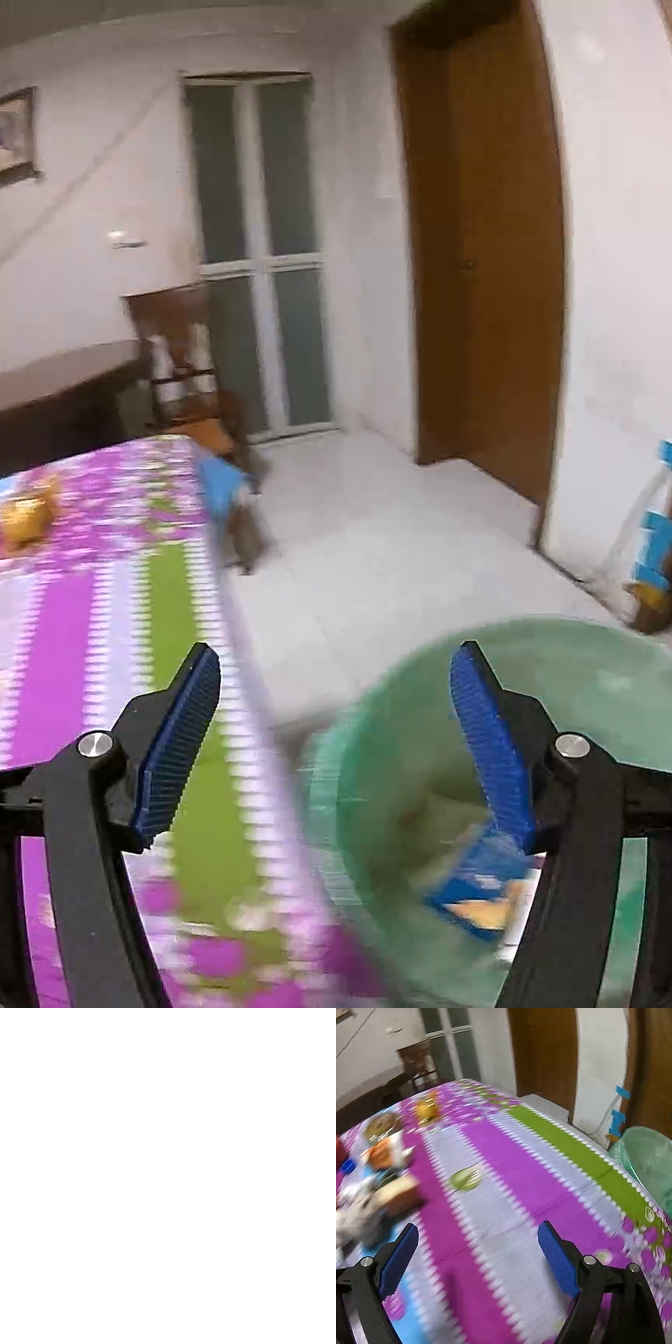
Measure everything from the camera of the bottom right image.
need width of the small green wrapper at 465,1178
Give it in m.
0.040 m.
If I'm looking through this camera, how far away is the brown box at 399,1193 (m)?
0.179 m.
